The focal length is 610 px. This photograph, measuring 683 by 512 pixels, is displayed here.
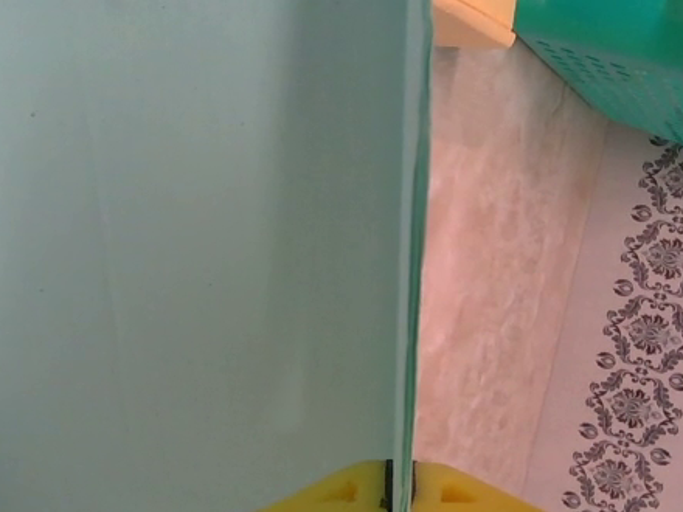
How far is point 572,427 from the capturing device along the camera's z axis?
479 millimetres

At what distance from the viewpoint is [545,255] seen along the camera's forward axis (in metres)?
0.424

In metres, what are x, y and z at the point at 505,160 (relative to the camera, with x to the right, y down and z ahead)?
(0.093, -0.054, 0.339)

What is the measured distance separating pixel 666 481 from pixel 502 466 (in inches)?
4.92

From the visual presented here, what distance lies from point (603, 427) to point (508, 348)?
0.437 ft

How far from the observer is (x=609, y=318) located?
0.465 m

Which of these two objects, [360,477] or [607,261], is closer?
[360,477]

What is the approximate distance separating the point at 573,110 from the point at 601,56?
141mm

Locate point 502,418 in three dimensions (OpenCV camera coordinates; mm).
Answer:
(115, 116, 426)

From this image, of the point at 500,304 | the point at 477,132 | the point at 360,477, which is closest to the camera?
the point at 360,477

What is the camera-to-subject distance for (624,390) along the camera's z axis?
0.456m

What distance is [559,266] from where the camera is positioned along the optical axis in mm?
454

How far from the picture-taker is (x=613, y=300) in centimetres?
46.4

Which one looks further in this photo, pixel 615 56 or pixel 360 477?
pixel 615 56

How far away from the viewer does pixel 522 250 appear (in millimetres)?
388

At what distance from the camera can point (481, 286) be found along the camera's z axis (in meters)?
0.351

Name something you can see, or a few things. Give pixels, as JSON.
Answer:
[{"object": "thin teal panel", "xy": [163, 199]}]
